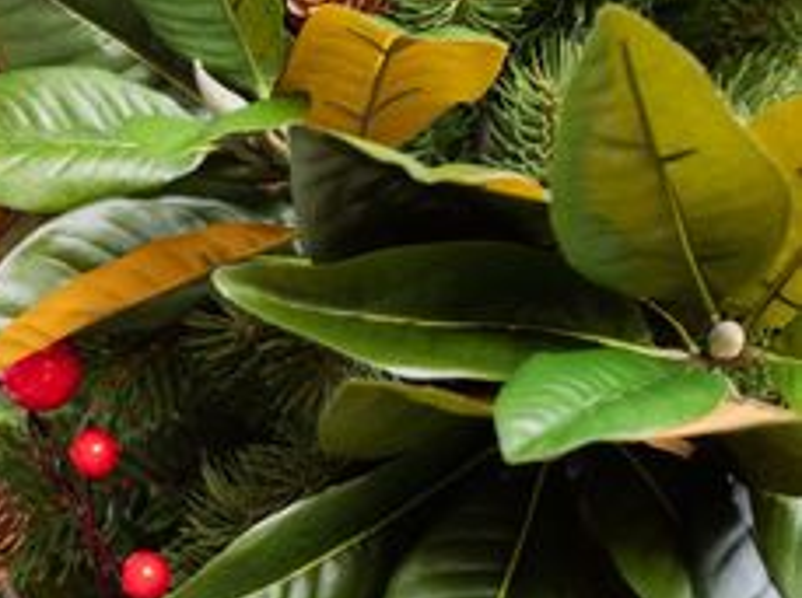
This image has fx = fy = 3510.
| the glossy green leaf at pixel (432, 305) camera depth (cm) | 85.2 |
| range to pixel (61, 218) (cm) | 90.0 |
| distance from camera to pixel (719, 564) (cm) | 85.0 |
